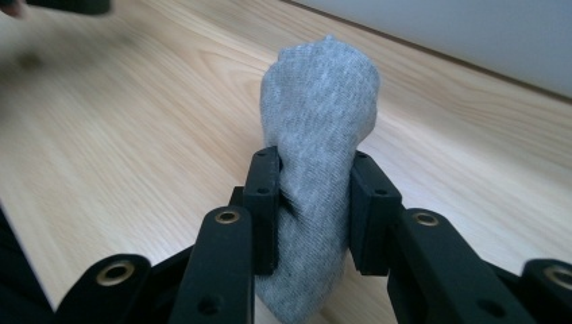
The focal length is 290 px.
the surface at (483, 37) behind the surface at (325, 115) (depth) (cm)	4.7
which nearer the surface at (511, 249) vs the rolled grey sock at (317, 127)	rolled grey sock at (317, 127)
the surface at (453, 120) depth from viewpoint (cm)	13.7
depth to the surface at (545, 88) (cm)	13.2
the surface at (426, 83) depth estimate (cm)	15.0
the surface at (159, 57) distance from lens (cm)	19.4
